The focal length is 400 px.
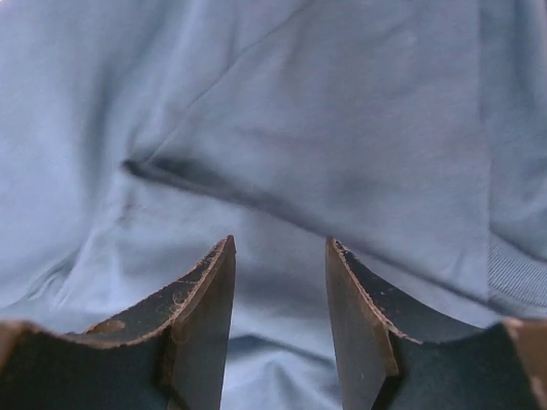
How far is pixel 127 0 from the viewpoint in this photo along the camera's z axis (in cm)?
16.4

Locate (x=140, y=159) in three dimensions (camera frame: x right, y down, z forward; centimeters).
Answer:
(-5.9, -2.1, 18.1)

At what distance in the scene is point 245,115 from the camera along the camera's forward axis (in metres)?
0.17

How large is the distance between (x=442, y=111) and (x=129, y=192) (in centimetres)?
13.8

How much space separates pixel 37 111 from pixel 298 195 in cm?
12.8

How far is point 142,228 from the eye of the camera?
0.622 feet

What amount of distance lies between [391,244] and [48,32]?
0.17 meters

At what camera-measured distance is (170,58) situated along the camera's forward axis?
0.546 feet

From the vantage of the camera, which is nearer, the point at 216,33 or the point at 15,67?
the point at 216,33

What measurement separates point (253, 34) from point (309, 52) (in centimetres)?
2.3

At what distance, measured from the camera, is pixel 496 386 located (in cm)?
3.6

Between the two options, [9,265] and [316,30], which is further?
[9,265]

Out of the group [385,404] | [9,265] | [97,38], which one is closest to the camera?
[385,404]

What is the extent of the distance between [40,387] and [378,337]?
0.158ft

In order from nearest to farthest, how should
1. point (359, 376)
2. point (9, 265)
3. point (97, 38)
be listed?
point (359, 376)
point (97, 38)
point (9, 265)

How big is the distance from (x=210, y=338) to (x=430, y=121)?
4.32 inches

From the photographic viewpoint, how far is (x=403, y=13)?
0.465 feet

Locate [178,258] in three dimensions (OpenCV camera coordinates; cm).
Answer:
(-4.4, 2.5, 18.9)

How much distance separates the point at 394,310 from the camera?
0.269ft

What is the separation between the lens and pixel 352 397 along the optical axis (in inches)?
3.65

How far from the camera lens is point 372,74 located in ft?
0.49

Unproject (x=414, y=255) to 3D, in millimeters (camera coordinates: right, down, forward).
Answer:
(58, 21, 163)

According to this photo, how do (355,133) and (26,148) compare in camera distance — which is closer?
(355,133)
